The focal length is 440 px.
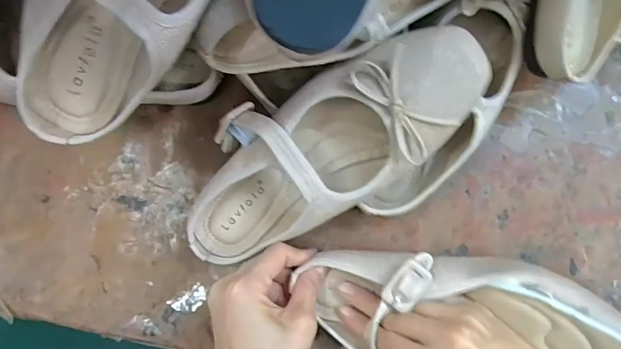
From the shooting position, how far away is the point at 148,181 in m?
0.37

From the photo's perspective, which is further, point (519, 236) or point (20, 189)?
point (20, 189)

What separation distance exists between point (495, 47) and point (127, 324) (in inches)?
14.51

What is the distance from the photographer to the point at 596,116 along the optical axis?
340 mm

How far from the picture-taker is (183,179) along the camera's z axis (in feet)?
1.21

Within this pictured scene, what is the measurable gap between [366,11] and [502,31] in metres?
0.17

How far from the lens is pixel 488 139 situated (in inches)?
13.81

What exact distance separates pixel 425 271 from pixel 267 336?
117mm

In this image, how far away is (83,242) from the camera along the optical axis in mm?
366

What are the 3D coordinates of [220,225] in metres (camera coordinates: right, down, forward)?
(-0.068, 0.039, 0.340)

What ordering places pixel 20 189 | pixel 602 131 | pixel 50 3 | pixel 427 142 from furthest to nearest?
pixel 20 189, pixel 602 131, pixel 427 142, pixel 50 3

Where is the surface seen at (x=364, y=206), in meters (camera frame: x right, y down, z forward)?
(0.040, 0.024, 0.321)

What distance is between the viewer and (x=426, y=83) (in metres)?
0.27

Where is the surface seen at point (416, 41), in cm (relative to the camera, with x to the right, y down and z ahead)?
(6.6, -8.2, 26.8)

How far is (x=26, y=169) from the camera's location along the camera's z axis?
37.9 cm

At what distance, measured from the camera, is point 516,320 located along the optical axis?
296 mm

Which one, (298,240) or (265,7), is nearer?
(265,7)

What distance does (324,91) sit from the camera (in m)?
0.29

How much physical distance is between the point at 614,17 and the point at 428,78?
15.4 cm

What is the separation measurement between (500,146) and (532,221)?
65 mm

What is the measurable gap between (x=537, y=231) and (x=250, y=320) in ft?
0.76

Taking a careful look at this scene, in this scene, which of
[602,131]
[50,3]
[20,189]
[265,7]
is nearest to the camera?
[265,7]

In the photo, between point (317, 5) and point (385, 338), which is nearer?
point (317, 5)
